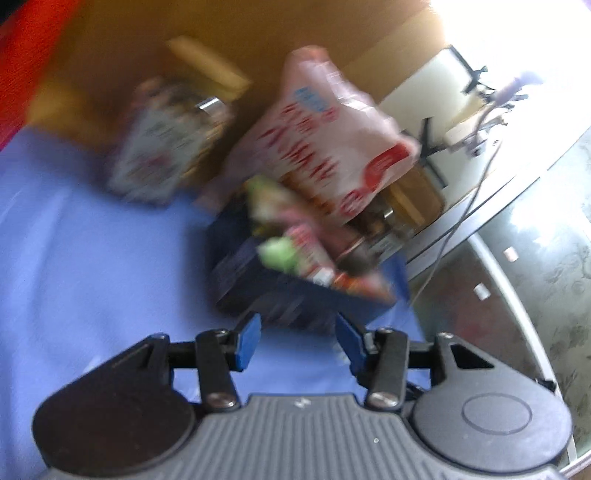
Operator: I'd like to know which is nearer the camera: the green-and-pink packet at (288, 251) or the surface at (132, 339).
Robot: The surface at (132, 339)
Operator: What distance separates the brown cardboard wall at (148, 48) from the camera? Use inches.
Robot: 7.4 inches
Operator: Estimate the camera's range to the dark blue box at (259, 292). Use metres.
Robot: 0.211 metres
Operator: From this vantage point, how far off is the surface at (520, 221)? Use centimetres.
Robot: 49.3 centimetres
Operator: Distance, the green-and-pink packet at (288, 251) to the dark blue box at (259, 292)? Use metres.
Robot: 0.041 metres
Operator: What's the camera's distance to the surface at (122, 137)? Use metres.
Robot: 0.179 metres
